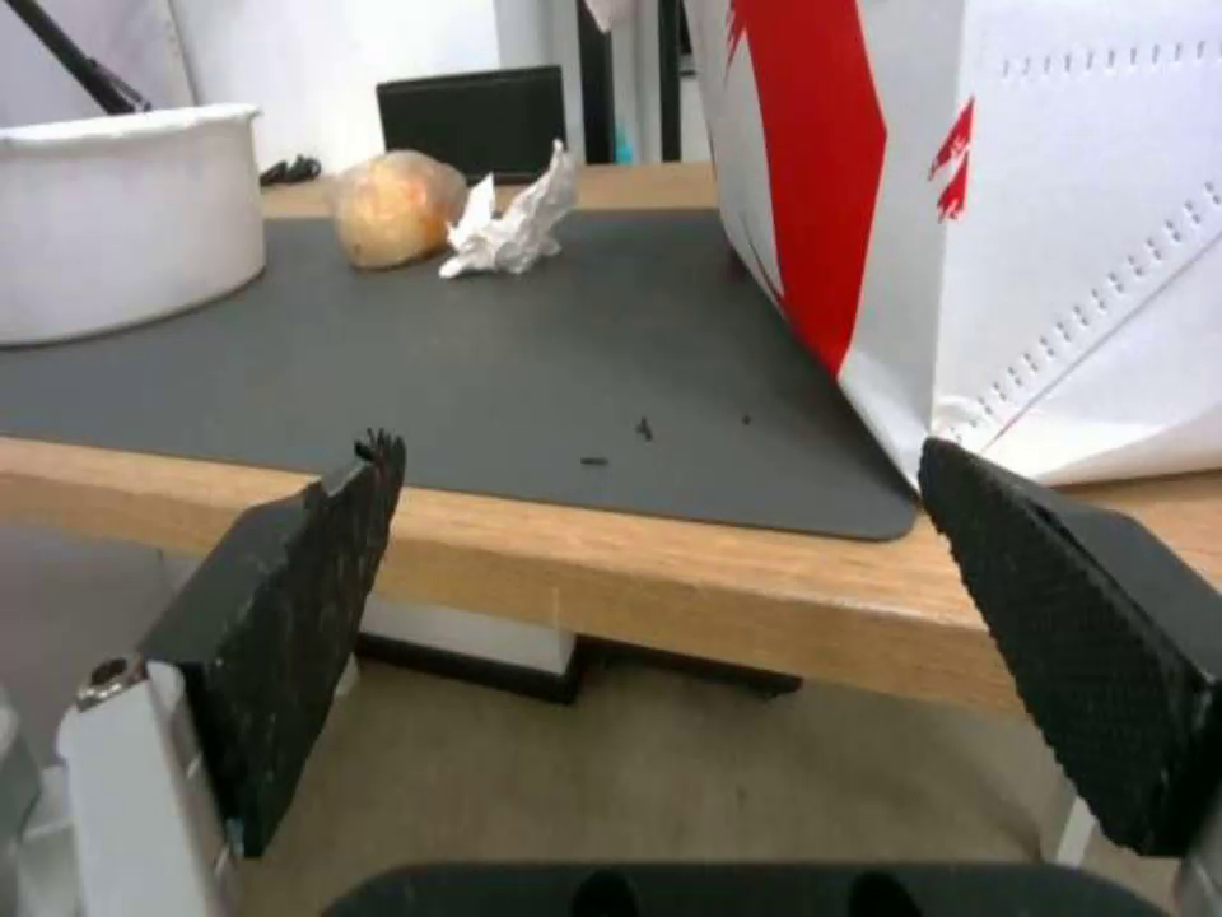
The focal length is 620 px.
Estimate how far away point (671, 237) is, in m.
0.466
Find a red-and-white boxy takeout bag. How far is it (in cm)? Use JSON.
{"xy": [969, 189], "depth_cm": 16.4}
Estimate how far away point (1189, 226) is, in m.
0.160
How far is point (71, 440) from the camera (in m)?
0.276
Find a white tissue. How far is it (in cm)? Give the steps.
Location: (511, 240)
Edges: (454, 250), (575, 188)
Size in the image = √((575 - 454)² + (250 - 188)²) = 136 px
True size ≈ 8.8 cm
Depth = focal length × true size / size in the image = 620 × 8.8 / 136 = 40.1 cm
